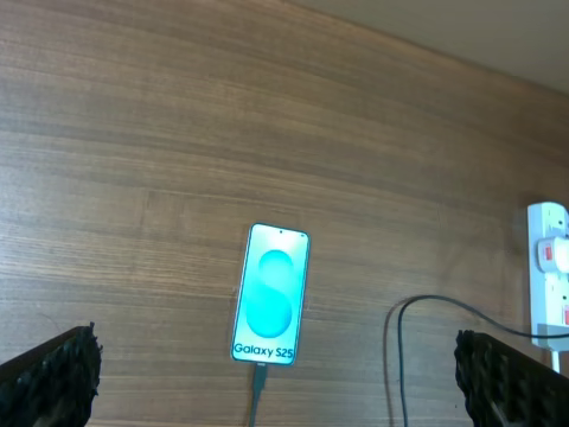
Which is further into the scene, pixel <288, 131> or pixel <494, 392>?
Pixel <288, 131>

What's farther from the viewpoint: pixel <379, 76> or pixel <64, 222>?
Pixel <379, 76>

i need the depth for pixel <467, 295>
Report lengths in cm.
Approximately 51.1 centimetres

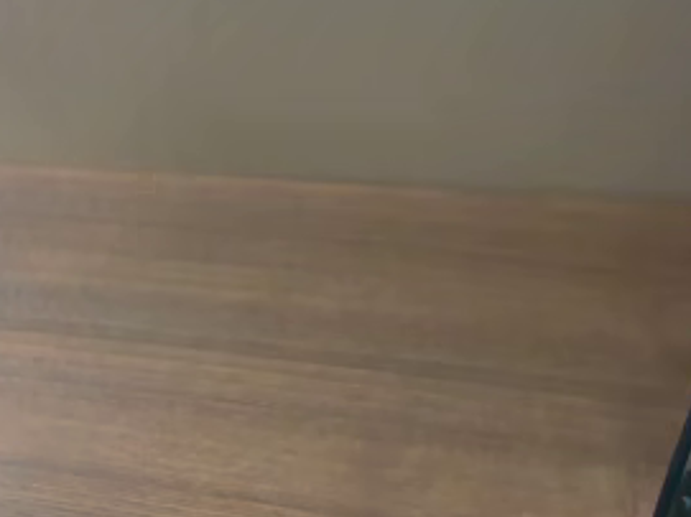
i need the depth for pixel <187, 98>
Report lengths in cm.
Approximately 63.5 centimetres

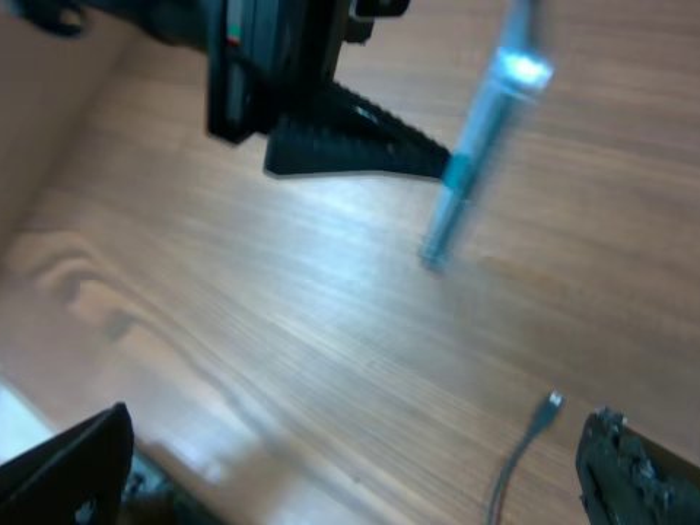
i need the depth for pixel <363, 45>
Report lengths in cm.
Approximately 62.7 centimetres

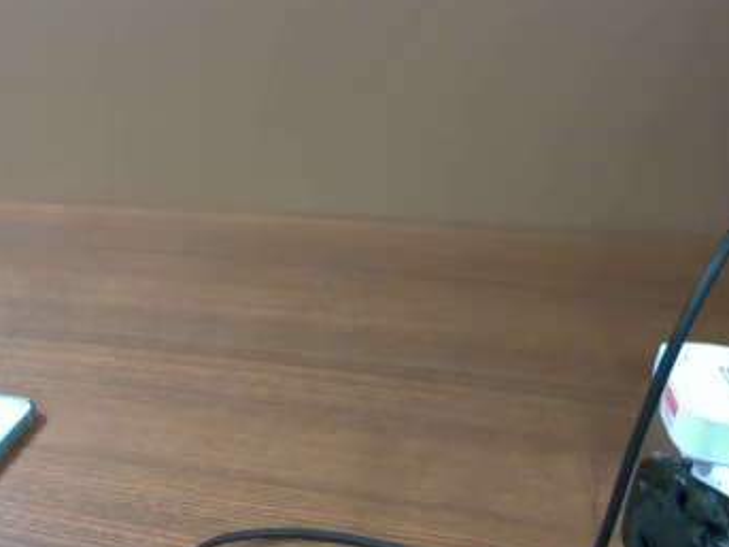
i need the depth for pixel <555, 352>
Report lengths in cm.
Approximately 46.6 centimetres

